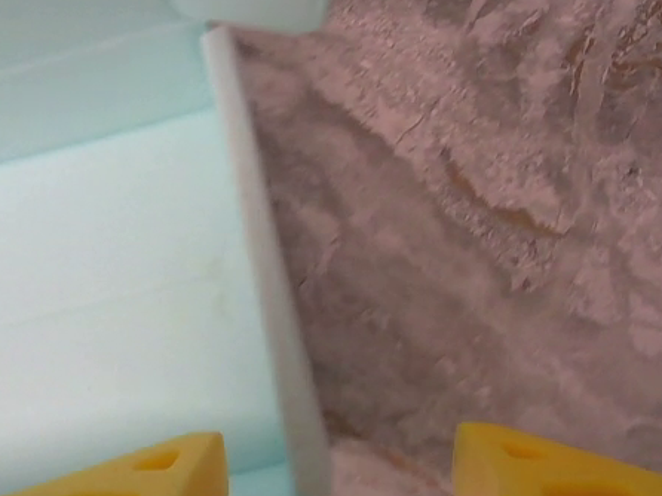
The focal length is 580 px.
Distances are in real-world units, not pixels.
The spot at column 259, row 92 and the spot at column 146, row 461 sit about 11.1 cm from each other.
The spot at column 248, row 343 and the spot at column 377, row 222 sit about 4.8 cm from each other.
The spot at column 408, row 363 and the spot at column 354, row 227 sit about 3.9 cm from each other.
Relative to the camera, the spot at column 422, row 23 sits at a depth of 16.3 cm.
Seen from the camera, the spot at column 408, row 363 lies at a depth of 15.5 cm.
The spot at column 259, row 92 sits 16.3 cm from the camera.
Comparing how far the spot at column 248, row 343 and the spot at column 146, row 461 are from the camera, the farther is the spot at column 248, row 343.
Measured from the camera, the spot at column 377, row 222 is 15.9 cm away.
